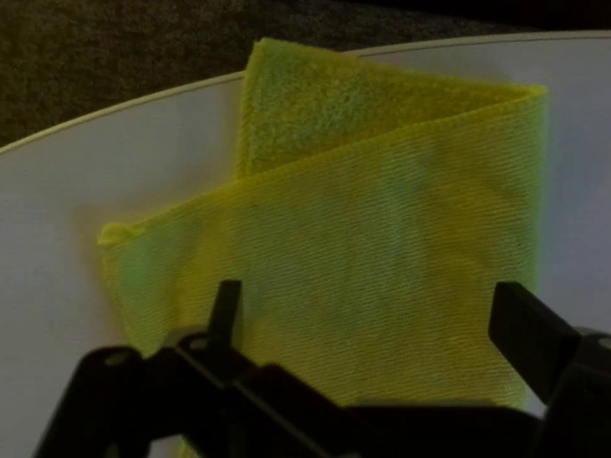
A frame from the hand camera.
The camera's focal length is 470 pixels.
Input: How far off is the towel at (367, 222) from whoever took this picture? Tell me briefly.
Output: From the lens, the towel at (367, 222) is about 19.8 centimeters away.
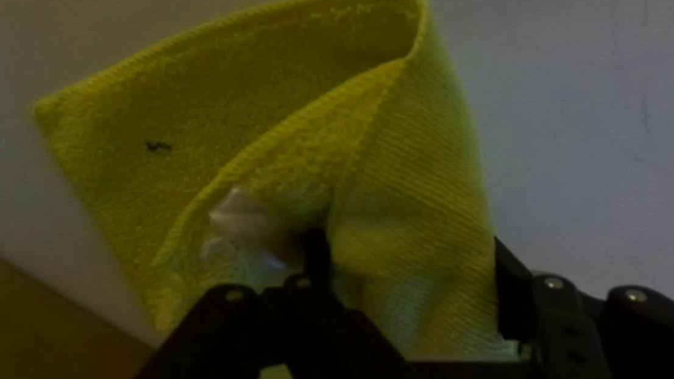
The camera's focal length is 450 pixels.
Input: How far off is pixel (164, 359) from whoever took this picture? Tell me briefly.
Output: From the lens, pixel (164, 359) is about 9.1 centimeters away.
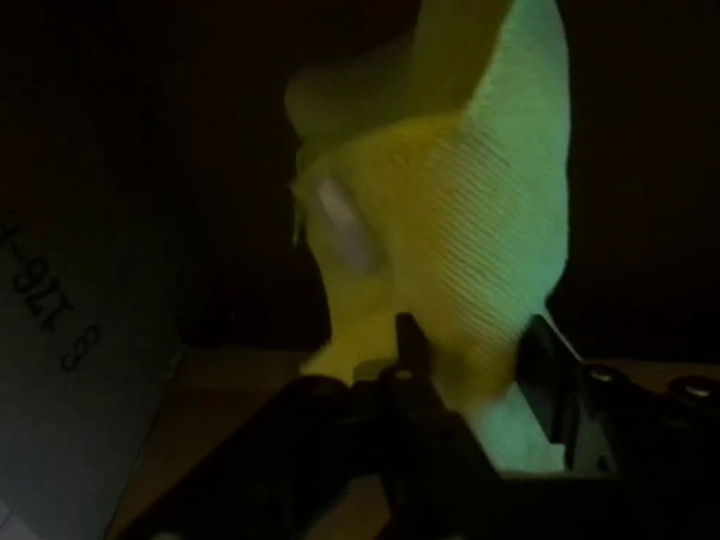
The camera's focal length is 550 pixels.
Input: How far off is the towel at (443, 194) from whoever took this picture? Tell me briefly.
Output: From the lens, the towel at (443, 194) is about 15.1 centimeters away.
